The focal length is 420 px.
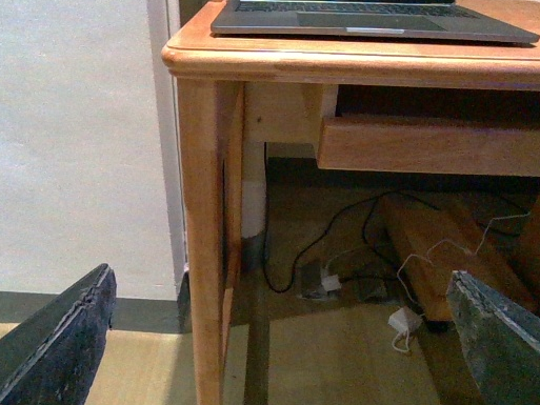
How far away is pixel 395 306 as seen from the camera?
1.095 metres

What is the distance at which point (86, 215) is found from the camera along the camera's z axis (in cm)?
78.7

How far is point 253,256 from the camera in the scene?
1.146 metres

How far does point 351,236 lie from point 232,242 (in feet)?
1.438

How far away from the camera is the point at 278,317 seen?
1.047 m

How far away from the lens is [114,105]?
670 millimetres

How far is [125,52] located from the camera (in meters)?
0.625

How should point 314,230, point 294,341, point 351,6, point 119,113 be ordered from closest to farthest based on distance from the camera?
point 351,6 → point 119,113 → point 294,341 → point 314,230

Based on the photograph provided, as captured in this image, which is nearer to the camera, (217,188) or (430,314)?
(217,188)

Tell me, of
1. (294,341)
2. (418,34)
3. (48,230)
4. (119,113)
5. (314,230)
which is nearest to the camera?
(418,34)

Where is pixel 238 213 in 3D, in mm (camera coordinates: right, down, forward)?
(-79, 26, 1034)

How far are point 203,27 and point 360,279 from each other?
906 mm

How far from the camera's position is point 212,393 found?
63.5 cm

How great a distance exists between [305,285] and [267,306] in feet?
0.417

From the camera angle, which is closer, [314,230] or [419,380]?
[419,380]

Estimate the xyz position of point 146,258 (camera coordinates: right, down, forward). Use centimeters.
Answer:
(-25.3, 11.4, 85.0)

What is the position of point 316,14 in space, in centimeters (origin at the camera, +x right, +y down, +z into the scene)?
(4.9, -20.2, 44.8)

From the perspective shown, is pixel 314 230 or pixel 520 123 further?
pixel 314 230

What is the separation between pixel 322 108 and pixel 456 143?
4.87 inches

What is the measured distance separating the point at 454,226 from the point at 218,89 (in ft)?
3.456

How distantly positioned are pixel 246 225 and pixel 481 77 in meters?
0.790

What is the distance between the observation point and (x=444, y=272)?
1.068 meters

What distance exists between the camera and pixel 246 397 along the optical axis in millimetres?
866
